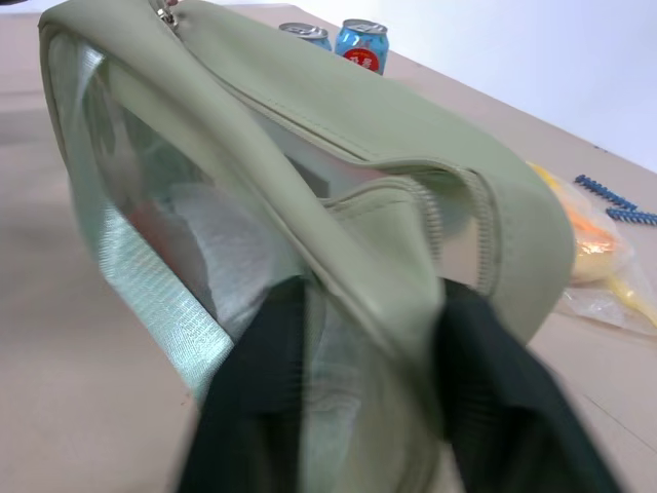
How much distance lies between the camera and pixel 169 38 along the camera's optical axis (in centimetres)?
12.0

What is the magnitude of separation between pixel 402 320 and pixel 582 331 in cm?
27.4

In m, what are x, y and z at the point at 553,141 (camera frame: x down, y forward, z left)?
(-0.138, 0.527, -0.303)

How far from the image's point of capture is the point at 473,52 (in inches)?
23.29

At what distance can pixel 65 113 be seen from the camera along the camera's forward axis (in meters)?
0.167

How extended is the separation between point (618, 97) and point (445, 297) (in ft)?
1.848

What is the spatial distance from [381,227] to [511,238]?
0.030 metres

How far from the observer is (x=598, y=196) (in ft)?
1.407

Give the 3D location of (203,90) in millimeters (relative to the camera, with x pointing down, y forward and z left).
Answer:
(-41, 105, 31)

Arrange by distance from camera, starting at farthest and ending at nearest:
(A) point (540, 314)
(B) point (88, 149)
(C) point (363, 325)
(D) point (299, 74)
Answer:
(B) point (88, 149), (D) point (299, 74), (A) point (540, 314), (C) point (363, 325)

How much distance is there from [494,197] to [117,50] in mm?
117

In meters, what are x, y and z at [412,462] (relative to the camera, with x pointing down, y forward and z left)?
(0.042, 0.077, -0.017)

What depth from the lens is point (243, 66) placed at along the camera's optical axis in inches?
5.28

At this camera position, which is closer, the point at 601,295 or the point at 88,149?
the point at 88,149

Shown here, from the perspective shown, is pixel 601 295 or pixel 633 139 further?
pixel 633 139

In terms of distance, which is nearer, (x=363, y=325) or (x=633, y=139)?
(x=363, y=325)

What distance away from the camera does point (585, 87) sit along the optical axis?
0.507m

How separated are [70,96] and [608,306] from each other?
0.358 meters

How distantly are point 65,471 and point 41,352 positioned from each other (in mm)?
71

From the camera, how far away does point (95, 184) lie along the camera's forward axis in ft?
0.551

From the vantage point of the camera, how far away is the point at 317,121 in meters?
0.114

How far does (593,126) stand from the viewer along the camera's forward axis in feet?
1.694

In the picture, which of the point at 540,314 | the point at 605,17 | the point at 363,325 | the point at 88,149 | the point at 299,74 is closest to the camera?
the point at 363,325
